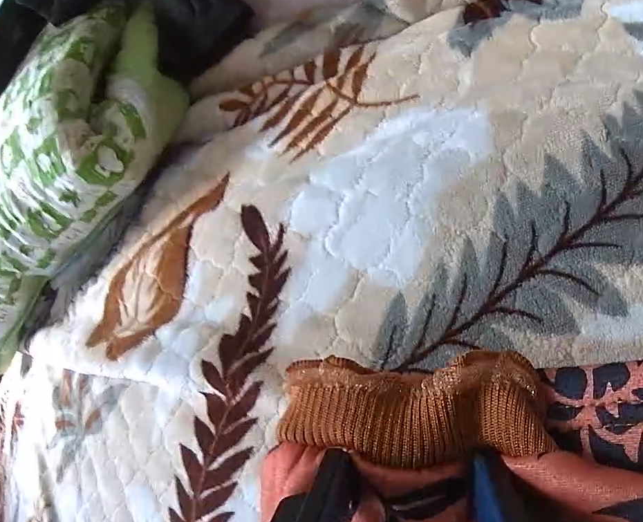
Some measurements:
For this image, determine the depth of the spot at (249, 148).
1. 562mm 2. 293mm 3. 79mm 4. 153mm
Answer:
2
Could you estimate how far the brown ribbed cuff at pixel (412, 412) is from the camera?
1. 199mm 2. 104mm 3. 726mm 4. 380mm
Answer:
2
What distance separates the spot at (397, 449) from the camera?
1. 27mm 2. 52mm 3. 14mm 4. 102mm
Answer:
4
